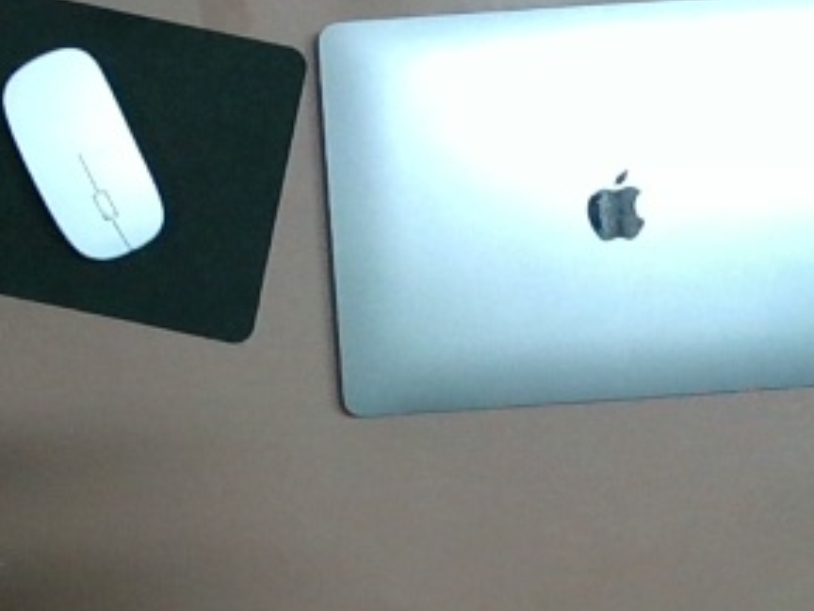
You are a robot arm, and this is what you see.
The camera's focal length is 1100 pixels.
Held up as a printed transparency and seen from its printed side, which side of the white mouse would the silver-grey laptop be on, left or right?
right
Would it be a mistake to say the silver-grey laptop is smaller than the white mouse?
yes
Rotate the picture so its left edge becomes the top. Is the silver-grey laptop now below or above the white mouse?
below
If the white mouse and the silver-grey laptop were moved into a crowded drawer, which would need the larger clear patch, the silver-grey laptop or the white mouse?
the silver-grey laptop
